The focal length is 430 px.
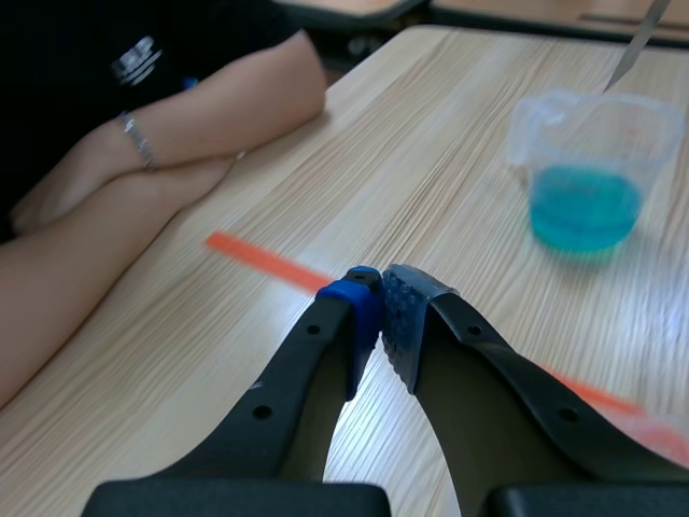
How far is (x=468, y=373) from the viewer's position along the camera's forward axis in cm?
7.7

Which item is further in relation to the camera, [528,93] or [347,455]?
[528,93]

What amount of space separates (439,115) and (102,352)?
0.414 metres

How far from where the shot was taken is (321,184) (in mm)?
420

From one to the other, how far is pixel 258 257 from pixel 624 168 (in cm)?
28.6

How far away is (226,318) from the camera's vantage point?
320 mm

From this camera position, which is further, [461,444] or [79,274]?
[79,274]

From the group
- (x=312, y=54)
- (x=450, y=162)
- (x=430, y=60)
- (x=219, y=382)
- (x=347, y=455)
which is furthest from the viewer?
(x=430, y=60)

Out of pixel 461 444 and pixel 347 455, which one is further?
pixel 347 455

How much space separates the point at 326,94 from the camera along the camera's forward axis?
552mm

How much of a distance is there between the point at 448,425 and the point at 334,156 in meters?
0.395

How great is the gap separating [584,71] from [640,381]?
437 millimetres

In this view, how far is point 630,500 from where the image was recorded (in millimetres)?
41

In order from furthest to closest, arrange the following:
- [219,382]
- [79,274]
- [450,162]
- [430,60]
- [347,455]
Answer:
[430,60], [450,162], [79,274], [219,382], [347,455]

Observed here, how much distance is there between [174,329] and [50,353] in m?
0.085

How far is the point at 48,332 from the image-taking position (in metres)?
0.292

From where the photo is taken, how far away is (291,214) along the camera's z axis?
0.393 m

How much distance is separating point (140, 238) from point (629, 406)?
37.9cm

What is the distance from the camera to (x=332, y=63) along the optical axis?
3.324ft

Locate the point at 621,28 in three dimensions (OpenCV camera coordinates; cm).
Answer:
(38.6, -33.7, 59.1)

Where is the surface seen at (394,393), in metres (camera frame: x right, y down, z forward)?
(0.029, 0.080, 0.266)

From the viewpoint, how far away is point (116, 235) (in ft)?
1.122

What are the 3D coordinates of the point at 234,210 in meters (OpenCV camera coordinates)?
(-0.109, -0.054, 0.405)
